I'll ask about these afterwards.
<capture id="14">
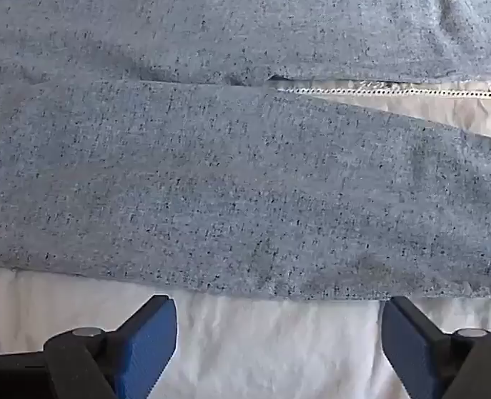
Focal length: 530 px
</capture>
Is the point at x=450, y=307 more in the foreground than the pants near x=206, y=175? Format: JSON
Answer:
{"value": true}
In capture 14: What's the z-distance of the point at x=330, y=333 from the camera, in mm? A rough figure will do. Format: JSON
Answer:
{"value_mm": 340}
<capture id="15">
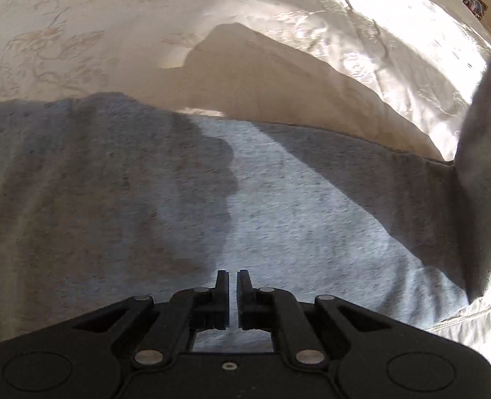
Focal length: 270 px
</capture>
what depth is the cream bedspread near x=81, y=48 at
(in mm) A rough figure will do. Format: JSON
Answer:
{"value_mm": 235}
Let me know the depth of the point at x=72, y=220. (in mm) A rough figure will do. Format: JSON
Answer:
{"value_mm": 165}
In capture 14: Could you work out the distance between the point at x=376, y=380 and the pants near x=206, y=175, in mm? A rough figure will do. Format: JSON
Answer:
{"value_mm": 197}
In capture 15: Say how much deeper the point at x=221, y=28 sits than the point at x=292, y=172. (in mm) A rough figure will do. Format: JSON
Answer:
{"value_mm": 63}
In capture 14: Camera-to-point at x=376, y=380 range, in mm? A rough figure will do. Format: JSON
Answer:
{"value_mm": 324}
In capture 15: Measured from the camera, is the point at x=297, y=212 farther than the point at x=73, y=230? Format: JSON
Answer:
{"value": true}
